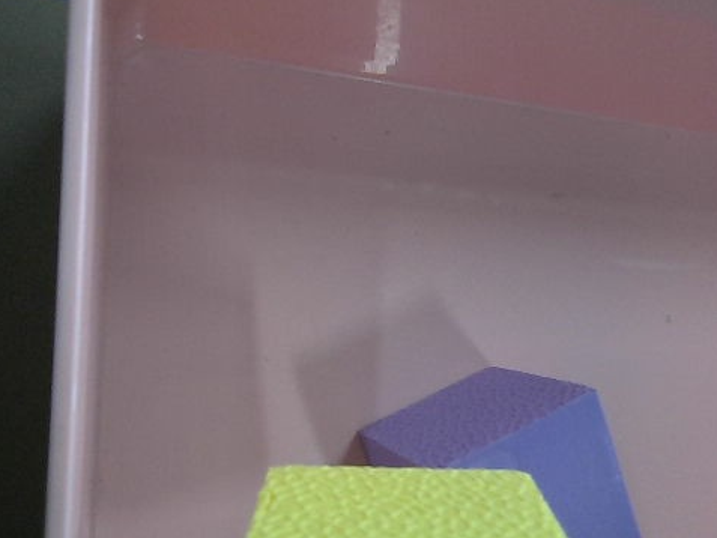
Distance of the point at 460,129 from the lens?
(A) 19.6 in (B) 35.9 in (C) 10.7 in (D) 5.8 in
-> C
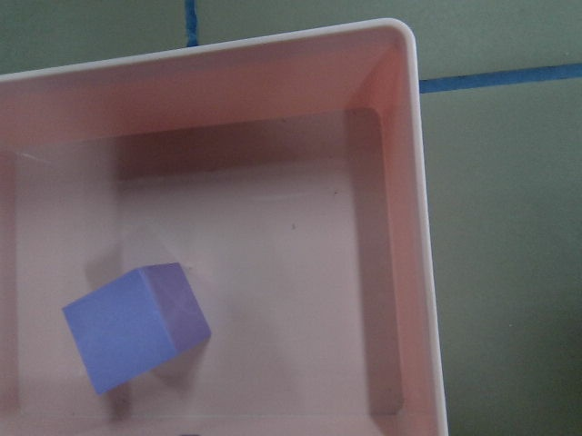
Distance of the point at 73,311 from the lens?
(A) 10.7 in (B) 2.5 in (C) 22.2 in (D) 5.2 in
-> A
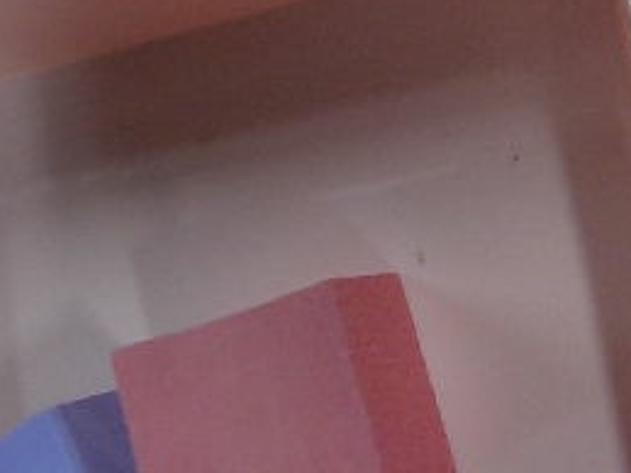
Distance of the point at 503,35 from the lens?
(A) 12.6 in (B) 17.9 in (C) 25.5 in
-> A
